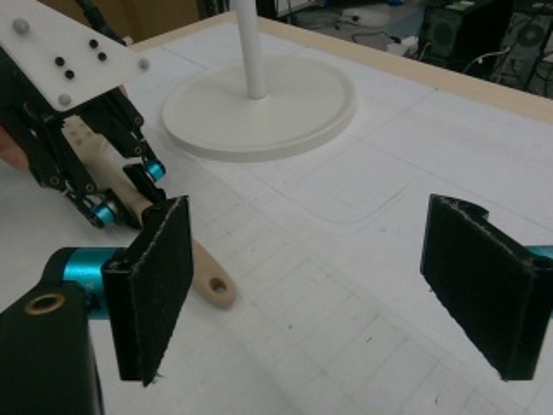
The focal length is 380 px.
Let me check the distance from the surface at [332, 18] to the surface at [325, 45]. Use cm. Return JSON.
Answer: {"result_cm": 227.6}
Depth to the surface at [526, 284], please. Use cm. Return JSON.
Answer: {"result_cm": 6.9}
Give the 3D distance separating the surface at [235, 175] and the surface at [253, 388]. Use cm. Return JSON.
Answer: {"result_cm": 18.0}
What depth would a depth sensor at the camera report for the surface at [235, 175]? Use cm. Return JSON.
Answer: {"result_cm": 32.5}
